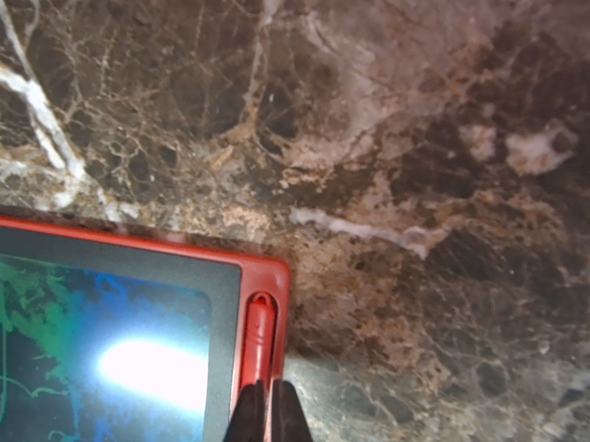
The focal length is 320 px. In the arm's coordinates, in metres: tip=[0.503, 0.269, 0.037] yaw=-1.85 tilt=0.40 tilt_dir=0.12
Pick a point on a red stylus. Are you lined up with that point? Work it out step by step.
Red stylus: pixel (258, 335)
Spot straight below the gripper: (272, 370)
Error right in the picture ≈ -0.004 m
Error up in the picture ≈ 0.013 m
Picture right, in the arm's axes = (cos(yaw), sin(yaw)) = (cos(-1.85), sin(-1.85)) = (-0.276, -0.961)
Picture up, in the arm's axes = (-sin(yaw), cos(yaw)) = (0.961, -0.276)
Move = error right × picture right + error up × picture up = -0.004 × (-0.276, -0.961) + 0.013 × (0.961, -0.276) = (0.014, 0.000) m
Goal = tip + move = (0.503, 0.269) + (0.014, 0.000) = (0.517, 0.269) m
Distance to move = √(0.014² + 0.000²) = 0.014 m
Lined up (within 0.02 m)? 0.014 < 0.02, so yes
